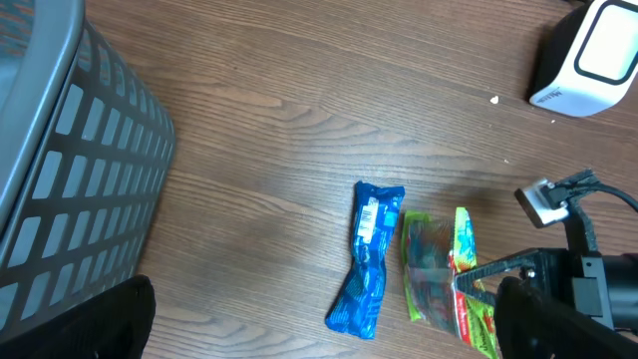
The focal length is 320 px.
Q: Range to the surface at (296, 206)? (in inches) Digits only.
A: 16.2
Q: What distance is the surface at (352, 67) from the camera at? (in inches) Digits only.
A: 16.8
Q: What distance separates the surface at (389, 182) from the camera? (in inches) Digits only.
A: 16.6
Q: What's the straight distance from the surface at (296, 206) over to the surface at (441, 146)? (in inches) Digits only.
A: 8.2
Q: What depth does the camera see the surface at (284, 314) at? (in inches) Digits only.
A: 15.9
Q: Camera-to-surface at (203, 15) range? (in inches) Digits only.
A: 16.3
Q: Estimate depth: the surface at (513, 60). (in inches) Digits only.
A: 17.5
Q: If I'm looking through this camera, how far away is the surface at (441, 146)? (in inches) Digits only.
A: 16.9
